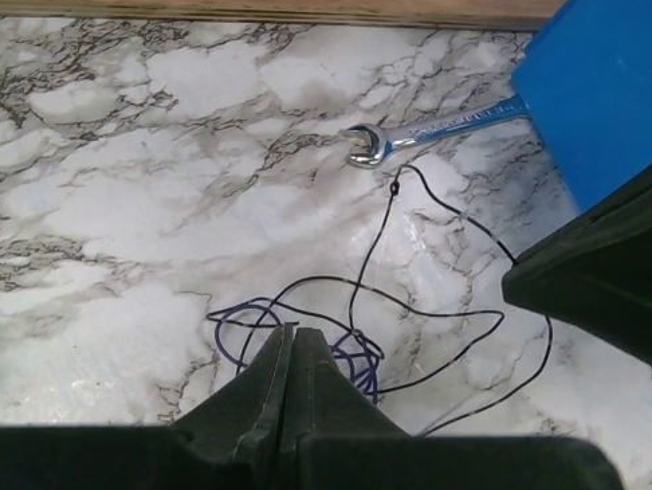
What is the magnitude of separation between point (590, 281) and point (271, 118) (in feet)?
0.590

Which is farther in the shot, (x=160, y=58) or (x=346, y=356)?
(x=160, y=58)

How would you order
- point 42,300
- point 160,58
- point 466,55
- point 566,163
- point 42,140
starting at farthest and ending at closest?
point 466,55, point 566,163, point 160,58, point 42,140, point 42,300

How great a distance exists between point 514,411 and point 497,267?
0.077 metres

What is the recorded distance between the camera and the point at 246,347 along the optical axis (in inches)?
9.61

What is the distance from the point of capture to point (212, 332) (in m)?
0.243

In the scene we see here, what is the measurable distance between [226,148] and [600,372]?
23.5 cm

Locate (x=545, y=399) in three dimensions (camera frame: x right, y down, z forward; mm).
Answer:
(116, 81, 272)

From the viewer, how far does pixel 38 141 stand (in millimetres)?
250

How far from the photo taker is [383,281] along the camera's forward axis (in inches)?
10.64

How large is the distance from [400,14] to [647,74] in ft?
0.444

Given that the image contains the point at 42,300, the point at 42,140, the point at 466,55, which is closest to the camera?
the point at 42,300

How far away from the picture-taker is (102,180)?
25.2 cm

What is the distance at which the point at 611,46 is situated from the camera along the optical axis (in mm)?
254

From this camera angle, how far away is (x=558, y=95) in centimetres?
29.3

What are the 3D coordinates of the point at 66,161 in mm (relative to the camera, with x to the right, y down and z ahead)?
(-124, -39, 250)

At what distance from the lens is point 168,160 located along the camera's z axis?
10.33 inches

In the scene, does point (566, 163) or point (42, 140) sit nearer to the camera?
point (42, 140)

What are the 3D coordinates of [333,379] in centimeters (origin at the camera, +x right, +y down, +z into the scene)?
(0.1, 2.6, 10.1)

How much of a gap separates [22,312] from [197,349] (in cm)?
7.8

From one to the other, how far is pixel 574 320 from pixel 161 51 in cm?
23.6

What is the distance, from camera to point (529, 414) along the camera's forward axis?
0.268 metres
